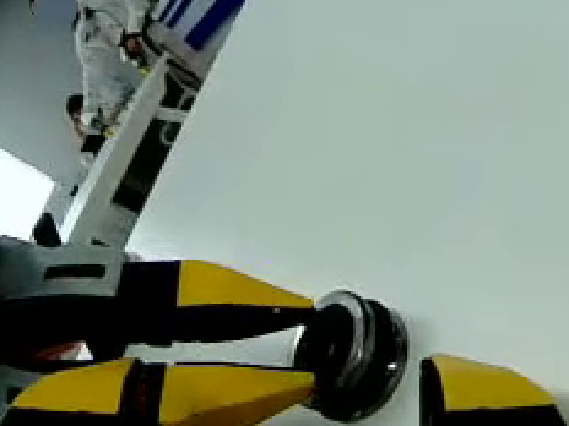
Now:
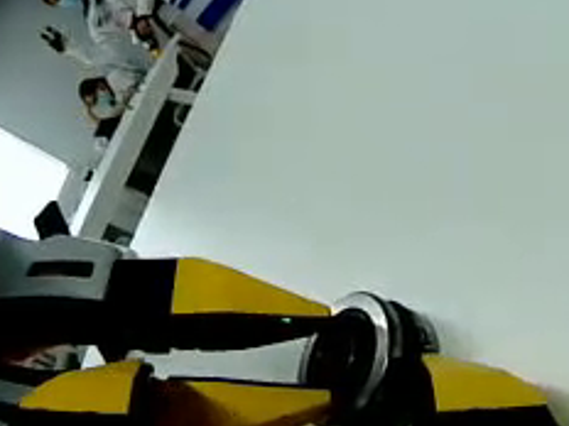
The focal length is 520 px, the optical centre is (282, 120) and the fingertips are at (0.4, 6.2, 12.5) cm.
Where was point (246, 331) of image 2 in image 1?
[241, 324]
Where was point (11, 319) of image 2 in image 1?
[29, 316]
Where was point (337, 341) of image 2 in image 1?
[320, 334]
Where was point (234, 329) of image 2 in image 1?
[230, 321]
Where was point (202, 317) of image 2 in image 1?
[204, 308]
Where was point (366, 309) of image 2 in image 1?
[346, 305]
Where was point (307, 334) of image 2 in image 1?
[295, 325]
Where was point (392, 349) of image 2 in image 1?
[367, 340]
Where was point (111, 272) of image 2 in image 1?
[121, 273]
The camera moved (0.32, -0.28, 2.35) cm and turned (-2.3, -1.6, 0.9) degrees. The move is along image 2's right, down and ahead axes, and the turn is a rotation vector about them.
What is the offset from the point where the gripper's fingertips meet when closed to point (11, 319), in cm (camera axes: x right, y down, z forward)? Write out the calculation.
Match in image 1: (29, 316)
Lens distortion: too large to triangulate
Estimated depth ≈ 15.0 cm
Right of the camera ≈ -9.2 cm
Down from the camera ≈ 6.8 cm
Offset = (right, down, depth) − fingertips = (-9.2, 6.8, 15.0) − (0.4, 6.2, 12.5) = (-9.6, 0.6, 2.5) cm
Between the fingers? no
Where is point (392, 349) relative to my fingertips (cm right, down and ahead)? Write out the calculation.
Match in image 1: (367, 340)
Lens distortion: too large to triangulate
Estimated depth ≈ 12.1 cm
Right of the camera ≈ 2.8 cm
Down from the camera ≈ 5.8 cm
Offset = (right, down, depth) − fingertips = (2.8, 5.8, 12.1) − (0.4, 6.2, 12.5) = (2.4, -0.4, -0.4) cm
Between the fingers? maybe
